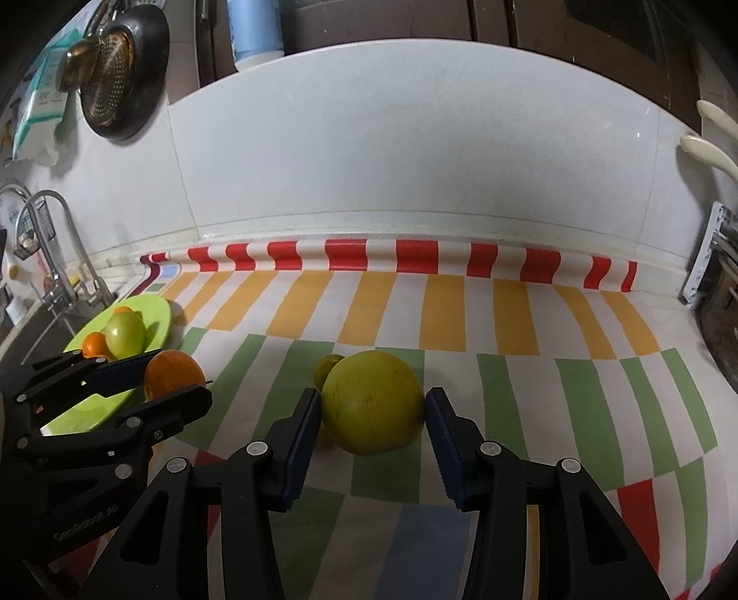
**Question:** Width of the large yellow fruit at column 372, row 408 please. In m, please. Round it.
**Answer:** Close to 0.04 m.

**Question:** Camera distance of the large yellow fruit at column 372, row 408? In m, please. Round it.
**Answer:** Maybe 0.10 m.

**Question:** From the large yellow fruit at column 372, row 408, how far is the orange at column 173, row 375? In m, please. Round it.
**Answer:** approx 0.10 m

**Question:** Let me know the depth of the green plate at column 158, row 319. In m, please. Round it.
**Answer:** Its depth is about 0.25 m.

